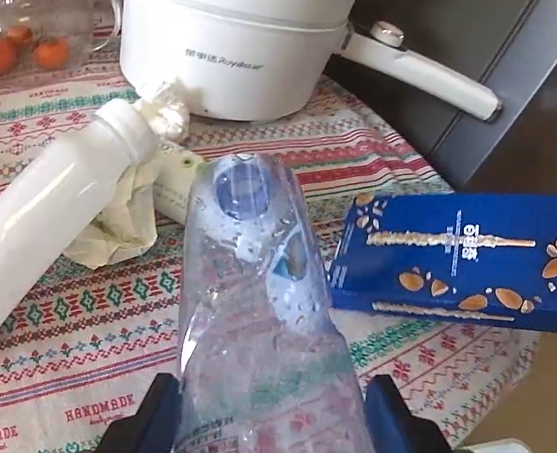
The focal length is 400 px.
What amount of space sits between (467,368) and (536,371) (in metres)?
0.67

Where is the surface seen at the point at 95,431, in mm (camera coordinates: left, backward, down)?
(97, -174, 104)

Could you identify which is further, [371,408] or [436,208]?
[436,208]

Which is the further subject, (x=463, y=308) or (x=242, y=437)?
(x=463, y=308)

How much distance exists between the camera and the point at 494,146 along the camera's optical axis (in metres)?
0.45

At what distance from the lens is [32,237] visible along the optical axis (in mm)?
173

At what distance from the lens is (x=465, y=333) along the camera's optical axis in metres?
0.29

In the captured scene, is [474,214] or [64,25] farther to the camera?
[64,25]

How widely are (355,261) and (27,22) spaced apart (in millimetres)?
387

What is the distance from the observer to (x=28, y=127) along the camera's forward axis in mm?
301

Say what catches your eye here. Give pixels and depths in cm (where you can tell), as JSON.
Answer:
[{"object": "white electric pot", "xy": [238, 35], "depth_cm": 29.2}, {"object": "glass teapot", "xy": [29, 22]}, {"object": "white bottle", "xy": [29, 237], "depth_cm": 17.2}, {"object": "crumpled tissue", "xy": [124, 218], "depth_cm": 22.1}, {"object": "clear empty plastic bottle", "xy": [270, 394]}, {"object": "blue snack box", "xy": [466, 263], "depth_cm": 23.0}]

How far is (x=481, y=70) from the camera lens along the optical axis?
444 millimetres

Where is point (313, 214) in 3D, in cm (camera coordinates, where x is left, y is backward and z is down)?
(-2.9, -32.8, -1.0)

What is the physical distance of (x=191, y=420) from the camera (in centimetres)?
9.1

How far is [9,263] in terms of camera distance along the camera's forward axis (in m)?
0.17

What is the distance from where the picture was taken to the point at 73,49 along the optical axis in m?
0.36

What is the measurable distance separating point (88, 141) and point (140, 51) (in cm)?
18.0

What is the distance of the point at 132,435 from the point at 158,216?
217mm
